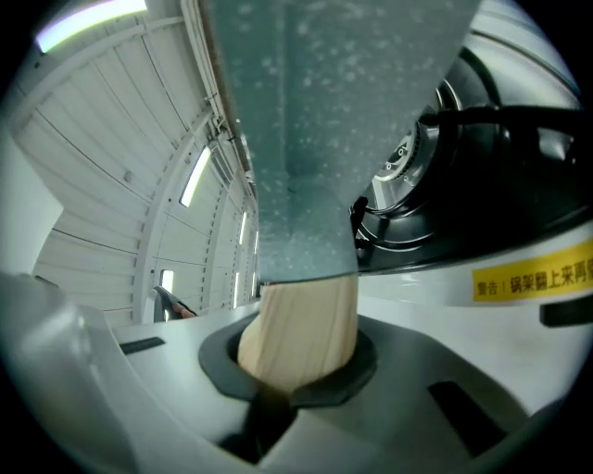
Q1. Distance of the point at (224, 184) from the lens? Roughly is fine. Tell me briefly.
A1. 3.6 m.

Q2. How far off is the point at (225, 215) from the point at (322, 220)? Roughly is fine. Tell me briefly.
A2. roughly 4.8 m

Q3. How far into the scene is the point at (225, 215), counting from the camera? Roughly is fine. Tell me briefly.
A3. Approximately 4.3 m.

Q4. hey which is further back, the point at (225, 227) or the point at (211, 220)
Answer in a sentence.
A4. That's the point at (225, 227).

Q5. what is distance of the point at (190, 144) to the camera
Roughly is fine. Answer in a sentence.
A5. That's 1.9 m.

